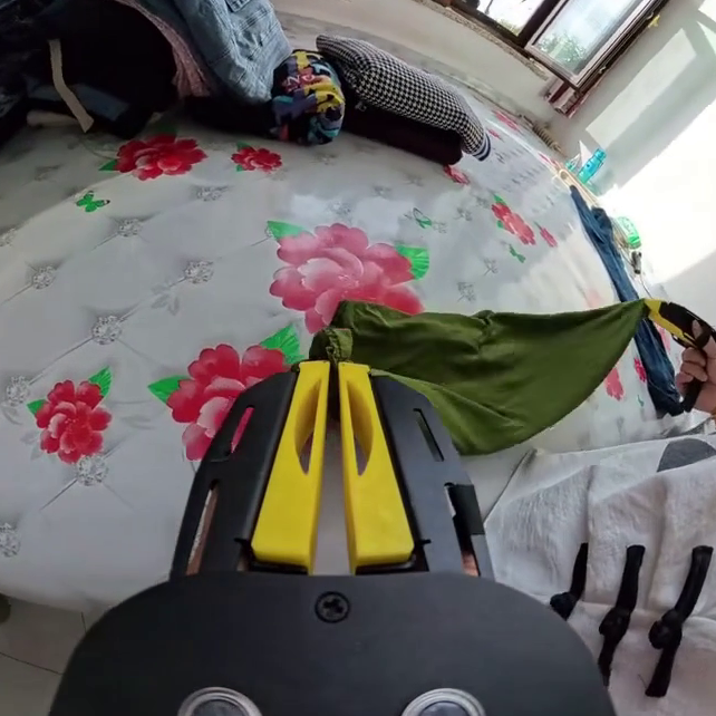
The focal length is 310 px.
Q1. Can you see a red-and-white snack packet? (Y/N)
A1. N

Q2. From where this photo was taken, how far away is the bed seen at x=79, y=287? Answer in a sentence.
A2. The depth of the bed seen at x=79, y=287 is 0.325m.

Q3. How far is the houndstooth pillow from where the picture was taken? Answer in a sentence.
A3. In this image, the depth of the houndstooth pillow is roughly 0.613m.

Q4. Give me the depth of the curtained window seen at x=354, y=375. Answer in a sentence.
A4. This photo doesn't show any curtained window.

